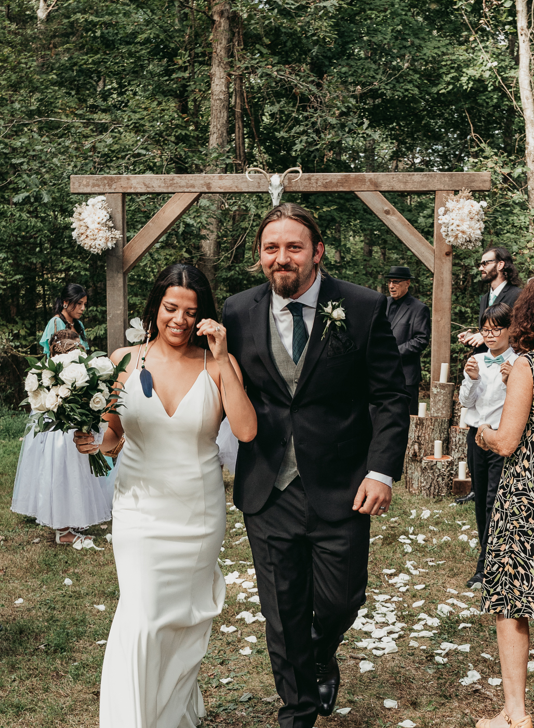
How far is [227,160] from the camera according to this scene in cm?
1284

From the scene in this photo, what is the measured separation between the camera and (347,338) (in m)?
3.79

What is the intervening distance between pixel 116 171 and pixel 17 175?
1969 millimetres

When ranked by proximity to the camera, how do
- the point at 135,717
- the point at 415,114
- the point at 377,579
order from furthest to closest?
the point at 415,114 > the point at 377,579 > the point at 135,717

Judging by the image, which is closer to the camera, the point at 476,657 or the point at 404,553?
the point at 476,657

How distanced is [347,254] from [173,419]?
65.5 ft

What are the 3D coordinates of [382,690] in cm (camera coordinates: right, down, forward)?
(62, 176, 473)

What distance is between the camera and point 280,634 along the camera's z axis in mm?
3833

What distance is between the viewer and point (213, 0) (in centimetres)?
1393

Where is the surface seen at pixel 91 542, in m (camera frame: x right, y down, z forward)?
(-1.48, 1.50, 7.48)

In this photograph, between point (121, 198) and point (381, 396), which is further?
point (121, 198)

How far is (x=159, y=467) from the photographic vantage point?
373 centimetres

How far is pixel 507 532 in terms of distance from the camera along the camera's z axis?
4.05 meters

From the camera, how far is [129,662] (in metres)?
3.44

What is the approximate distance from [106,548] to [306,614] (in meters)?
3.83

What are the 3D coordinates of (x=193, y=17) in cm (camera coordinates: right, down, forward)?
(-121, -569, 1507)

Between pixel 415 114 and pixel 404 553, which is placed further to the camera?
pixel 415 114

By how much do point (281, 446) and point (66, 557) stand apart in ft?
12.9

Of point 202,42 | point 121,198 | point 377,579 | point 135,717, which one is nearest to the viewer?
point 135,717

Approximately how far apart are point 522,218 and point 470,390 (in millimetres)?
10214

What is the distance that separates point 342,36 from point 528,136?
3.83 m

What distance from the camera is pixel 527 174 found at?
1684 cm

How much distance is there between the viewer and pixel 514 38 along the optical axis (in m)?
19.3
